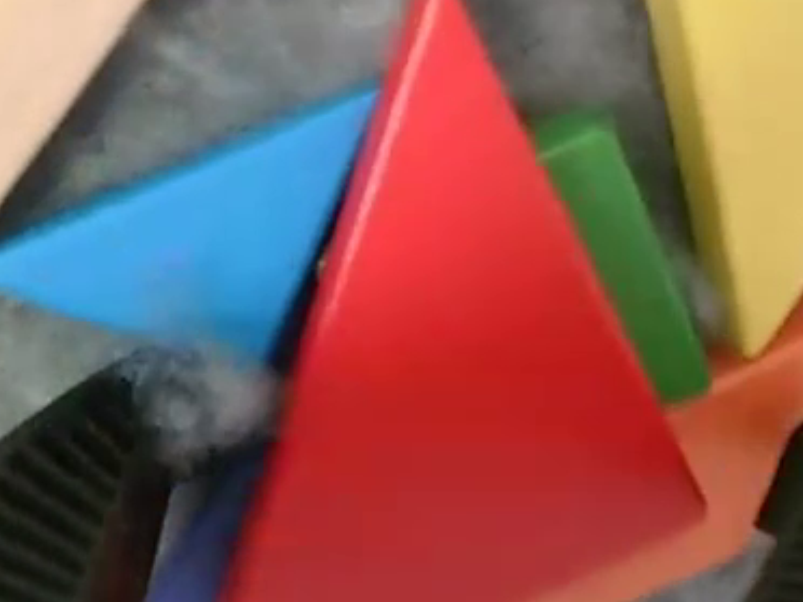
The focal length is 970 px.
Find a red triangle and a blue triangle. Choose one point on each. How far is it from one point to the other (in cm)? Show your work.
Red triangle: at (475, 395), depth: about 10.0 cm
Blue triangle: at (184, 253), depth: about 10.0 cm
Offset across the image: about 3.3 cm
Depth offset = 10.0 - 10.0 = 0.0 cm
Straight-line distance = sqrt(offset across the image^2 + depth offset^2) = sqrt(3.3^2 + 0.0^2) = 3.3 cm
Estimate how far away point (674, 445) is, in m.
0.10
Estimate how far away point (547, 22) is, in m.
0.11
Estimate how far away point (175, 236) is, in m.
0.10
